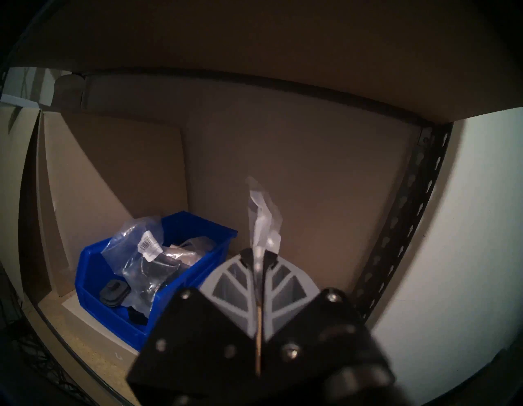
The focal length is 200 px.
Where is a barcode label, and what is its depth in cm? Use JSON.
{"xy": [149, 248], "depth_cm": 21.4}
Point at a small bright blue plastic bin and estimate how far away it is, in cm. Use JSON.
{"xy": [182, 226], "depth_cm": 32.6}
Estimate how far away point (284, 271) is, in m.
0.102
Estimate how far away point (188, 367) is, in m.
0.047
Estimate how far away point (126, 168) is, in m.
0.266
